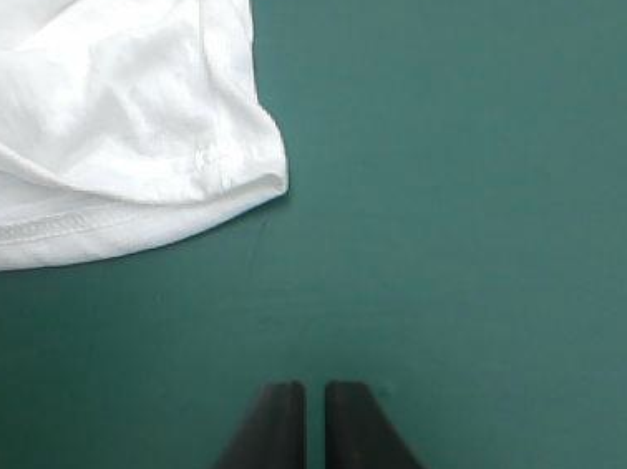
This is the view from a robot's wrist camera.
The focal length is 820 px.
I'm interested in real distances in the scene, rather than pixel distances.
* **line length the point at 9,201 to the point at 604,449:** 21cm.
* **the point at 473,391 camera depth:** 26cm.
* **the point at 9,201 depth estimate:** 27cm.
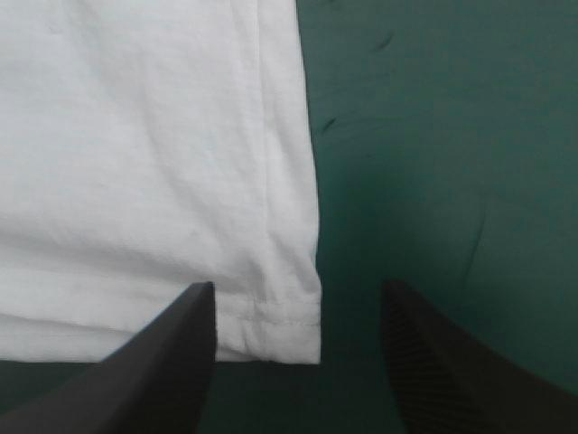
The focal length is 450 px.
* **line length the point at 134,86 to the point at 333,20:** 7cm.
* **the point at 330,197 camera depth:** 16cm.
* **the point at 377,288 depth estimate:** 15cm.
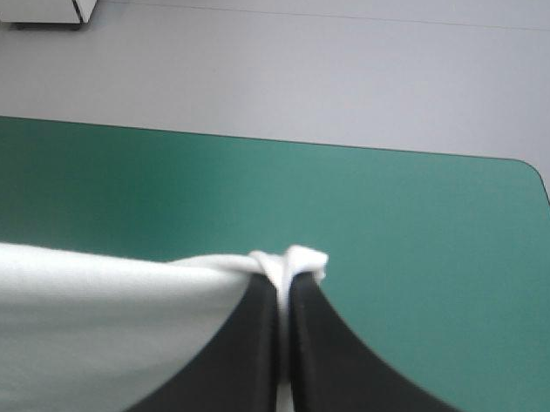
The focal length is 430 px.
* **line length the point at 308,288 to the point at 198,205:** 48cm.
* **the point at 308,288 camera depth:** 10cm.
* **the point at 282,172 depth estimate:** 61cm.
